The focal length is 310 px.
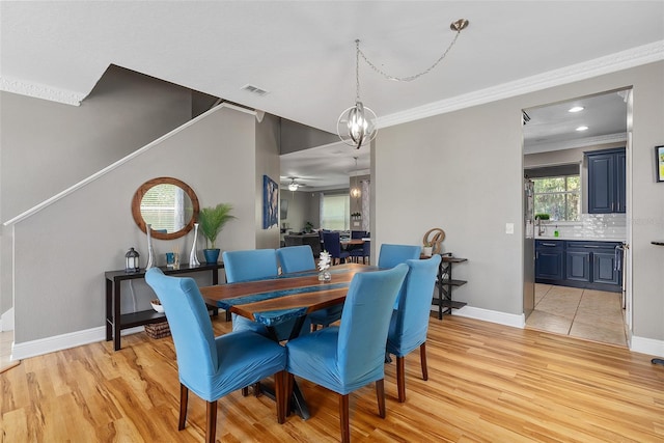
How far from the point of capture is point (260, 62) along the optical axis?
3.02m

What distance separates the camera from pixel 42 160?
3.62m

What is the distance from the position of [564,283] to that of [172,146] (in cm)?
673

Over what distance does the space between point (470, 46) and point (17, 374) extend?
468cm

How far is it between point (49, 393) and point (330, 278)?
7.15ft

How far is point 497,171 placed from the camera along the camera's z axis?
369 cm

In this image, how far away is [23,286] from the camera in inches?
113

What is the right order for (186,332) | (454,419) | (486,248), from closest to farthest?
(186,332), (454,419), (486,248)

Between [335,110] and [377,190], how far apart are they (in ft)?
4.32

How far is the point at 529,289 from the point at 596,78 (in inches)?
96.7

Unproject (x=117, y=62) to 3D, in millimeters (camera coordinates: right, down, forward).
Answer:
(-1997, -1480, 2924)

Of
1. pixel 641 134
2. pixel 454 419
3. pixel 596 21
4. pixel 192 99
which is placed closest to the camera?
pixel 454 419

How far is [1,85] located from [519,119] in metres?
5.56

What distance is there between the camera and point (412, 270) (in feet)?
6.76

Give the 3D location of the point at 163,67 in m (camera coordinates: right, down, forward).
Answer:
(-1.63, -1.48, 3.03)

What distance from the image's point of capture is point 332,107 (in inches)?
166

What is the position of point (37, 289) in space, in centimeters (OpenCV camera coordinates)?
(-276, 64, 294)

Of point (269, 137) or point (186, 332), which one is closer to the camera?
point (186, 332)

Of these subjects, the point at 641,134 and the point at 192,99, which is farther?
the point at 192,99

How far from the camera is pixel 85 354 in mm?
2920

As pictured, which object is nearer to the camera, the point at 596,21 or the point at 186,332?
the point at 186,332

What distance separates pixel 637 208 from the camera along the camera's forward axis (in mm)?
2893

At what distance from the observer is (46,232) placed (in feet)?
9.77
